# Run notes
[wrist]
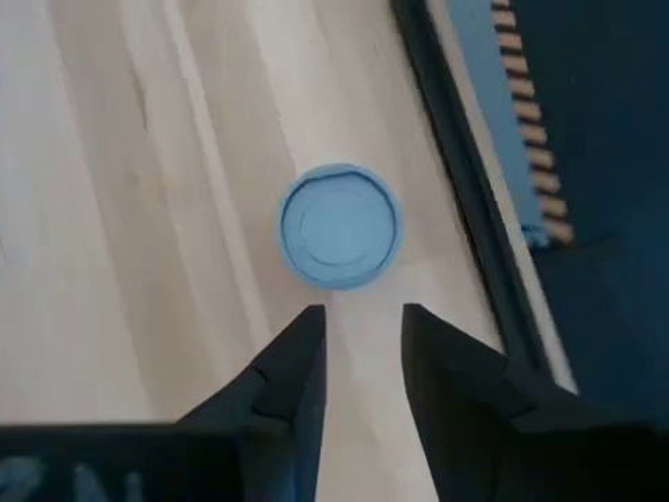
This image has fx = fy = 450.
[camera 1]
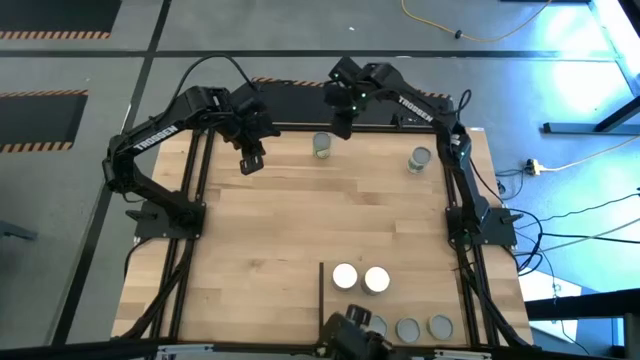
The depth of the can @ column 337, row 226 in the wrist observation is 0.231 m.
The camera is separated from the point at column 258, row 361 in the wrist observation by 0.074 m.
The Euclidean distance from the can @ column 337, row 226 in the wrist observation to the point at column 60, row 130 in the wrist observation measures 0.228 m.
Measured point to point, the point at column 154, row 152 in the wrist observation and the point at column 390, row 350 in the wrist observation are 0.215 m apart.
